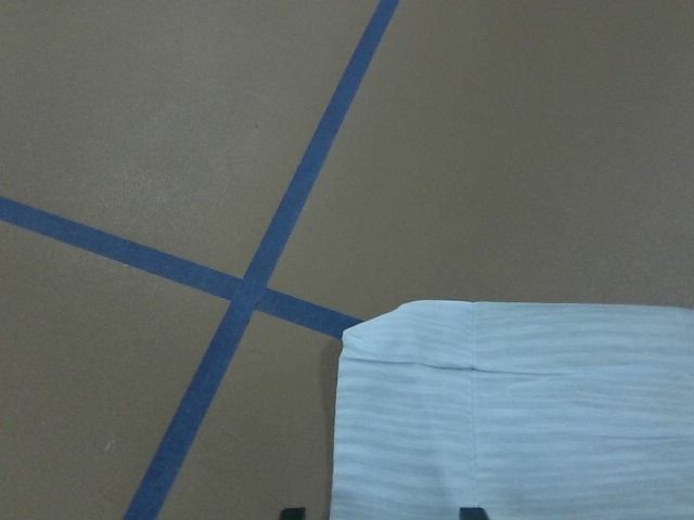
Does the surface at <560, 75> lie beyond 17 inches of the camera? Yes or no? -> No
Who's farther from the camera here, the surface at <312, 143> or the surface at <133, 340>? -> The surface at <312, 143> is the more distant one.
Given the surface at <103, 234> and the surface at <585, 423>, return the one closer to the camera. -> The surface at <585, 423> is closer.
Estimate the distance that separates the surface at <560, 75> and the surface at <103, 234>. No need to be exact. -> ~9 inches
Estimate the distance that separates the surface at <585, 423> and the surface at <133, 340>. No need to be exact. -> Approximately 7 inches.
How much distance separates the camera from the surface at <504, 446>? No need to be exact. -> It's about 7 inches away.
Between the surface at <504, 446> and the surface at <312, 143>, what's the distance? No need to be exact. -> Approximately 6 inches.
